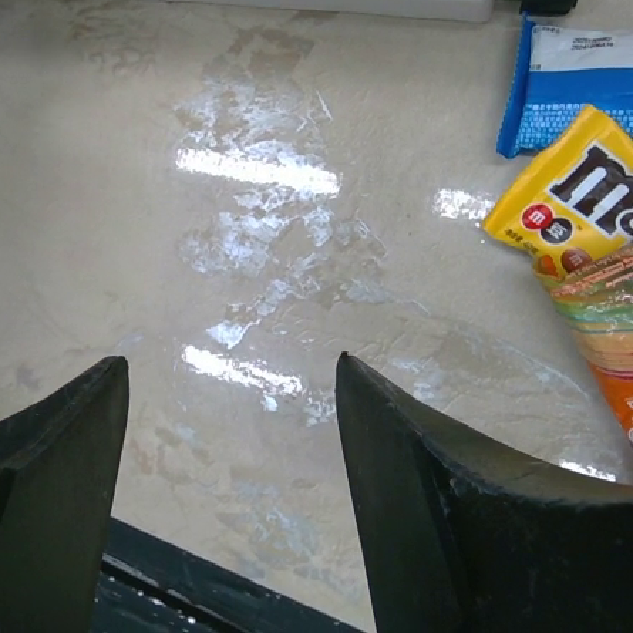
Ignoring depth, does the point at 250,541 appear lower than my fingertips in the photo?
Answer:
yes
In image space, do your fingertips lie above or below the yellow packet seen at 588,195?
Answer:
below
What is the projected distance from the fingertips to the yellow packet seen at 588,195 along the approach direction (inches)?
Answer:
4.2 in
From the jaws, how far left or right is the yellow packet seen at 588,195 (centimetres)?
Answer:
right: 15.4 cm
